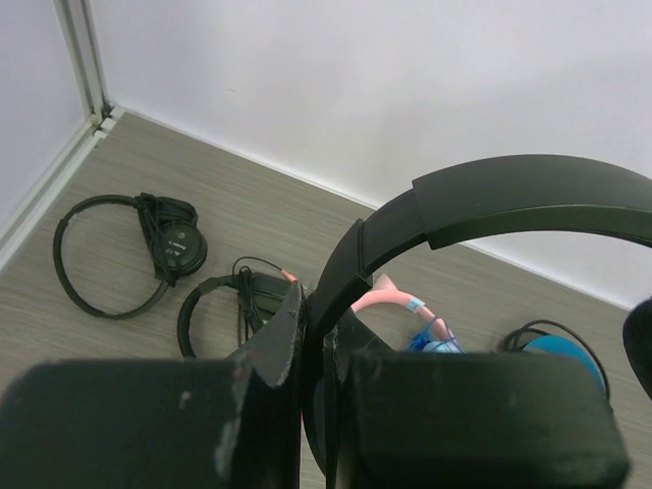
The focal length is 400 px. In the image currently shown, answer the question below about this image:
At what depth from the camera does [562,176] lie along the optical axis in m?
0.078

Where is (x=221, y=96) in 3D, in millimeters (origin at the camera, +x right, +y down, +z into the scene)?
(-156, -223, 590)

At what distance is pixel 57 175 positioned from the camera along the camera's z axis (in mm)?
578

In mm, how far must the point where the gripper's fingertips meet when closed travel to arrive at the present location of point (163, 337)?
418

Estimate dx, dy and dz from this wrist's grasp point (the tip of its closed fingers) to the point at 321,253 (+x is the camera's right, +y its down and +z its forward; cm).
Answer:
(-0.6, -0.8, 48.2)

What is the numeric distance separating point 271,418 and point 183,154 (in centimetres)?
65.0

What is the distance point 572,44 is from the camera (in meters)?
0.427

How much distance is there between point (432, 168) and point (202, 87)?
0.366 meters

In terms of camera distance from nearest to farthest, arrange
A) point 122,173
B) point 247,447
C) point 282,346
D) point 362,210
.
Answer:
point 247,447, point 282,346, point 122,173, point 362,210

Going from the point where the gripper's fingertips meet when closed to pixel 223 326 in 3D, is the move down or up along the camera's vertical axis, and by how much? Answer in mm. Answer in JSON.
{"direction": "down", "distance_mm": 88}

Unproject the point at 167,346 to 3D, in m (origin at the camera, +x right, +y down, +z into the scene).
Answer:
(-0.200, 0.126, 0.499)

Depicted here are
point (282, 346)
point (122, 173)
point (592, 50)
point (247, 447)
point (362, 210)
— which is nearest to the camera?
point (247, 447)

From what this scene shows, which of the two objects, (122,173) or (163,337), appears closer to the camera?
(163,337)

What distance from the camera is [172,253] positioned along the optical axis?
0.497 meters

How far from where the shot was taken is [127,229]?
0.550m

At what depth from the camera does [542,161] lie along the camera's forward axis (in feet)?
0.269

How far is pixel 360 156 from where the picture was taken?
629 millimetres

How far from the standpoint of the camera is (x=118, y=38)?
1.786 feet

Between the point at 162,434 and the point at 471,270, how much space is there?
0.733 m

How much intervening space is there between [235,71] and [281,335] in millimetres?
535

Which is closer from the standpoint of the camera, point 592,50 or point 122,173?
point 592,50

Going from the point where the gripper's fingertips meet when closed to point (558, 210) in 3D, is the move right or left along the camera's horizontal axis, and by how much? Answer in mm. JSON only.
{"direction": "right", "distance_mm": 46}

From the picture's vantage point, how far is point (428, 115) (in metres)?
0.540

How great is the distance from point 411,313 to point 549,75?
370mm

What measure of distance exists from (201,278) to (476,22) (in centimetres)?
45.7

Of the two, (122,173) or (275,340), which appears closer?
(275,340)

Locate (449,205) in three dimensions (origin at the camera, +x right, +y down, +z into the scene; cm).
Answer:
(2.5, -0.8, 8.0)
